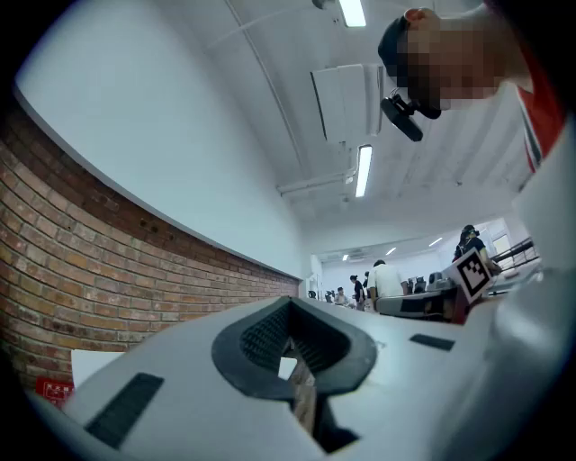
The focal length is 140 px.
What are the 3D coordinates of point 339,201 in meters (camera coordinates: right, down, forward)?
(1.302, -0.748, 3.236)

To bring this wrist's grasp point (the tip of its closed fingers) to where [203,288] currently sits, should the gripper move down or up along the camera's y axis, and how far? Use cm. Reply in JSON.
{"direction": "down", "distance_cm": 36.4}

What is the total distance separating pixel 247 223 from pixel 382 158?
2878 mm

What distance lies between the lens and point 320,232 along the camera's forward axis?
3.703 meters

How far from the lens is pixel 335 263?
18.231 ft

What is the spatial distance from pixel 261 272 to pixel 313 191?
207.2cm

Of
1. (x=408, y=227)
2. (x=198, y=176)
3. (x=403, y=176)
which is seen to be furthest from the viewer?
(x=408, y=227)

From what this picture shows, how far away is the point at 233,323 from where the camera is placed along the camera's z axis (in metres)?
0.060

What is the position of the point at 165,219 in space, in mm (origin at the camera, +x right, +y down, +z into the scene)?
(-671, -65, 597)

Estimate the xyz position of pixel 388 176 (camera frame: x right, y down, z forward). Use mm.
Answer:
(2369, -1277, 2652)

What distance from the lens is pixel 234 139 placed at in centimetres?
122.9

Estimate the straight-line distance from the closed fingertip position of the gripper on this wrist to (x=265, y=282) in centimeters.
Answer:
177.7

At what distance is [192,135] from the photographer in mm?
719

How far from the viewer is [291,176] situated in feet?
8.589

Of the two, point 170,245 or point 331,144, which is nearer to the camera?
point 170,245

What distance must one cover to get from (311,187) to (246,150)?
1328 millimetres

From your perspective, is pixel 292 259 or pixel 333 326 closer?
pixel 333 326

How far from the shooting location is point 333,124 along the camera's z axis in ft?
4.479

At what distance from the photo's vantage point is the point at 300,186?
238.5 centimetres

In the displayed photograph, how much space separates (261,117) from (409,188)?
12.985 feet

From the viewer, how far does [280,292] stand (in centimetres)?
215.9

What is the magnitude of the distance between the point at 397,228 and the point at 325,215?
2036mm

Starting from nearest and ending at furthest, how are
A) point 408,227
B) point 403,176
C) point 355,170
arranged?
1. point 355,170
2. point 403,176
3. point 408,227

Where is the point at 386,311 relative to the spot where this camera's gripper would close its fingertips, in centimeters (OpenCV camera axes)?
(13.2, 6.2, 4.1)

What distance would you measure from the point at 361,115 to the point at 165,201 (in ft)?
6.907

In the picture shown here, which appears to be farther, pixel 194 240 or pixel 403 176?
pixel 403 176

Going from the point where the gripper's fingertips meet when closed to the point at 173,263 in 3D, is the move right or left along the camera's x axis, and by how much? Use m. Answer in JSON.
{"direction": "left", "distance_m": 0.704}
